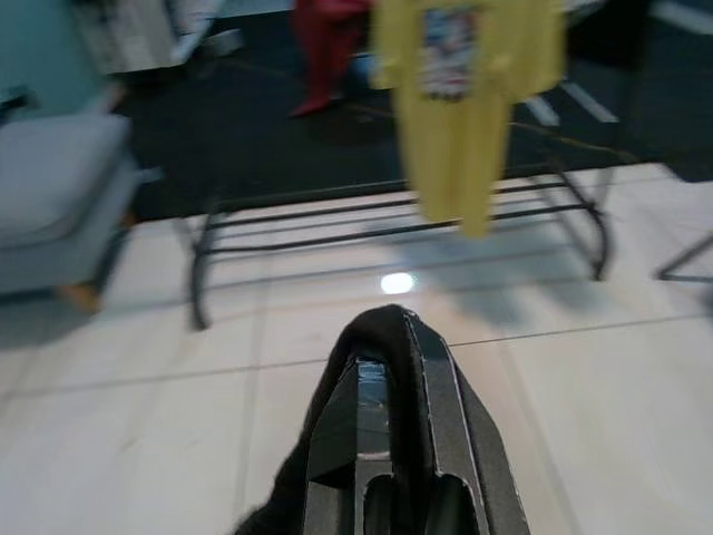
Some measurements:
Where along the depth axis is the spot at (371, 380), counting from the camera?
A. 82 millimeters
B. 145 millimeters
A.
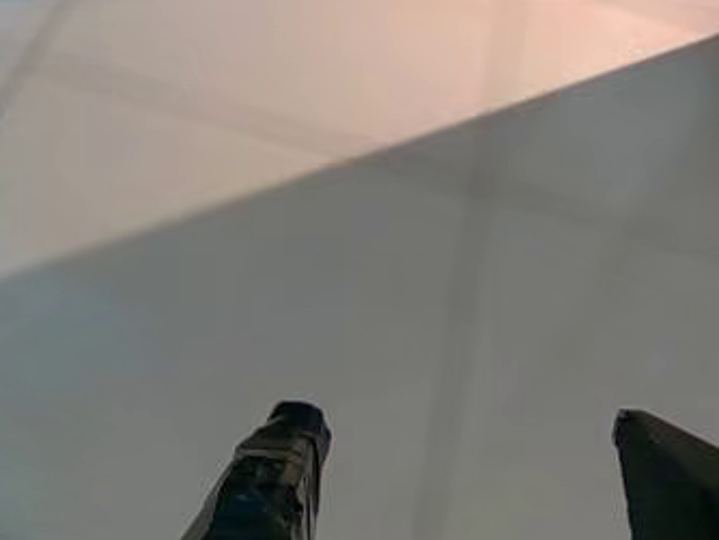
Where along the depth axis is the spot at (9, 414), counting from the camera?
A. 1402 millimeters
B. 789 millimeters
B.
